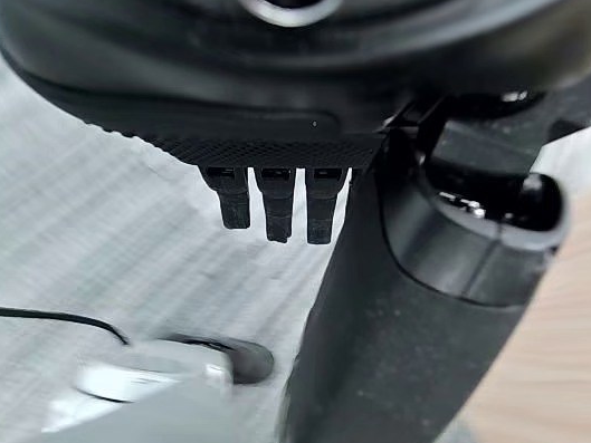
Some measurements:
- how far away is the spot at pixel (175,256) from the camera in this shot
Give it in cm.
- 55.3 cm
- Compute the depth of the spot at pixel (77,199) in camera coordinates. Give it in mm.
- 535 mm
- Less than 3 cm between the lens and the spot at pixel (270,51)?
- No
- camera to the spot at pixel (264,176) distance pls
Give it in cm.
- 12.4 cm
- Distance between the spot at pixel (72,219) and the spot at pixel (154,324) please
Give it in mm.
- 202 mm
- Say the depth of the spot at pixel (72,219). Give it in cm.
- 52.5 cm
